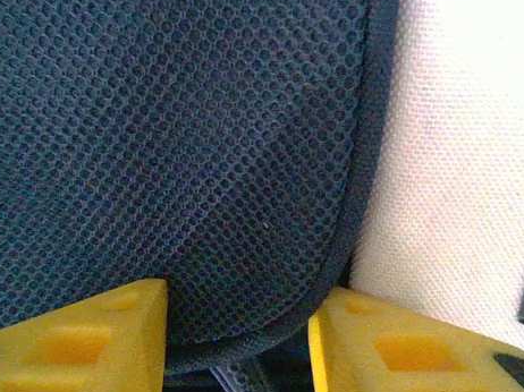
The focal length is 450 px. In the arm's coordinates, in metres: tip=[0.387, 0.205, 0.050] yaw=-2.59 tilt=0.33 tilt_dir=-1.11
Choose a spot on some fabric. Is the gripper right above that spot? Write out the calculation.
Fabric: pixel (491, 144)
Spot straight below the gripper: (240, 304)
Gap right in the picture ≈ 0.044 m
Gap up in the picture ≈ 0.035 m
Picture right, in the arm's axes = (cos(yaw), sin(yaw)) = (cos(-2.59), sin(-2.59)) = (-0.852, -0.524)
Picture up, in the arm's axes = (-sin(yaw), cos(yaw)) = (0.524, -0.852)
Move = gap right · picture right + gap up · picture up = 0.044 · (-0.852, -0.524) + 0.035 · (0.524, -0.852) = (-0.019, -0.053) m
New position = tip + move = (0.387, 0.205) + (-0.019, -0.053) = (0.368, 0.152) m
Distance to move = √((-0.019)² + (-0.053)²) = 0.056 m
Lined up (within 0.02 m)? 0.056 ≥ 0.02, so no
